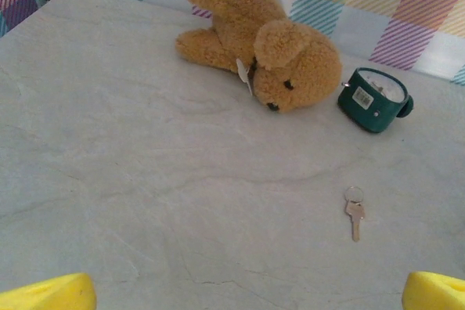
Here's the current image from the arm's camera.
### How much more forward travel do the fingers need to be level with the key at pixel (354,210)? Measure in centimeters. A rough figure will do. Answer in a sentence.
The forward offset of the key at pixel (354,210) from the gripper's fingertips along the gripper's pointing direction is 23 cm.

### Estimate the sideways and vertical offset of the brown teddy bear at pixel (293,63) from the gripper's line of sight. Measure in centimeters. A rough figure will do. Answer in a sentence.
The gripper is lined up with the brown teddy bear once it moves 6 cm to the right and 3 cm up.

### Estimate the straight-line distance from the gripper tips to the white label at pixel (362,98). Measure in centimeters. A rough figure will do. Reply in plain English.
Distance from the fingertips to the white label at pixel (362,98): 40 cm.

### Report the depth value at the brown teddy bear. Measure in centimeters. A rough figure will do. Answer in a sentence.
The distance from the camera to the brown teddy bear is 37 cm.

### Does the key at pixel (354,210) sit on the left-hand side of the gripper in this picture?
no

